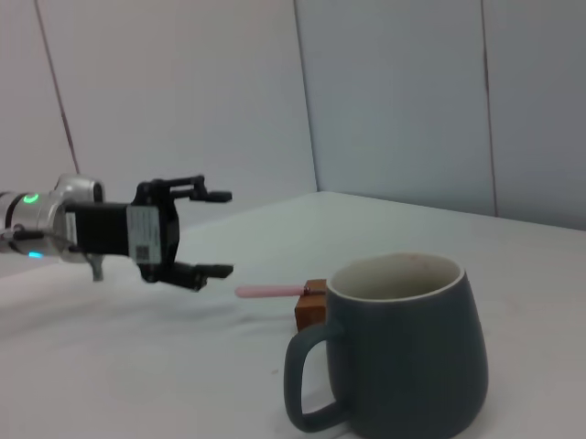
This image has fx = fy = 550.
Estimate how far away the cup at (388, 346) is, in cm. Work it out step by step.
Physical span ≈ 10.9 cm
Endpoints: (288, 346), (483, 346)
Apparent span = 483 − 288 = 195 px
Distance = focal length × physical span ÷ apparent span = 550 × 10.9 ÷ 195 = 30.7 cm
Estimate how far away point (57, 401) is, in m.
0.416
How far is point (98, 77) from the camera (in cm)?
80.2
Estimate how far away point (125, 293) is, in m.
0.635
